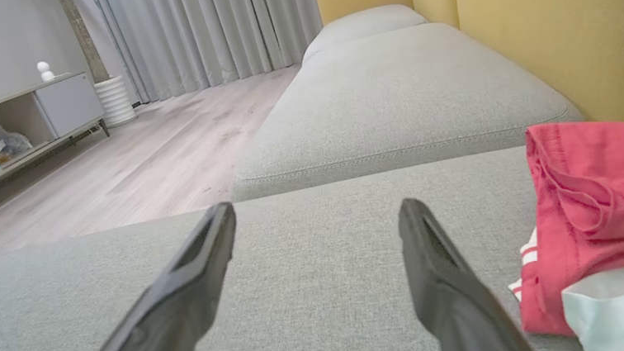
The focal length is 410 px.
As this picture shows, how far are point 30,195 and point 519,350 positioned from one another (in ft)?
8.42

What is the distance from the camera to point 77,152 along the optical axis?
9.074 ft

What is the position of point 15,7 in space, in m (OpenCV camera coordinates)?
(-2.057, -1.163, 2.780)

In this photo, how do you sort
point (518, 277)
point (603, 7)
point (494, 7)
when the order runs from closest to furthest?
point (518, 277), point (603, 7), point (494, 7)

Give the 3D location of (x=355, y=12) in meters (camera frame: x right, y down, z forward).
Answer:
(0.283, -1.062, 2.669)

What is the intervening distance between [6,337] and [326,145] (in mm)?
449

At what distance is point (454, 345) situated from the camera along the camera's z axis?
7.3 centimetres

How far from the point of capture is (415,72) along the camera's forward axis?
80.1 centimetres

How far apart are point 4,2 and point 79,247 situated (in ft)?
10.27

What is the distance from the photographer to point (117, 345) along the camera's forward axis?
6.7 centimetres

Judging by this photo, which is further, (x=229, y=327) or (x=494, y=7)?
(x=494, y=7)

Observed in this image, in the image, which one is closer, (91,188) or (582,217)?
(582,217)

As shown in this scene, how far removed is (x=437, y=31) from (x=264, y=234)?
1070mm

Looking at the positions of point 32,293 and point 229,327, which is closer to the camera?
point 229,327

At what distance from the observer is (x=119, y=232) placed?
19.48 inches

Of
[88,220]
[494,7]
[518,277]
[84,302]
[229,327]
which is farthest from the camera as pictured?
[88,220]

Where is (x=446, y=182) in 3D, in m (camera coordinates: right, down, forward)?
(0.125, 0.006, 0.378)

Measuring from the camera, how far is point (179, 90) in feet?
12.71

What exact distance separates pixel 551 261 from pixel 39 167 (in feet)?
10.37

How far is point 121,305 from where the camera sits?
0.32m

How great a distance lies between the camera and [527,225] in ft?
0.93

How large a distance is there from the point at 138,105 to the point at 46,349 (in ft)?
13.08

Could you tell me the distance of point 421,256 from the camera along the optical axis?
0.09m
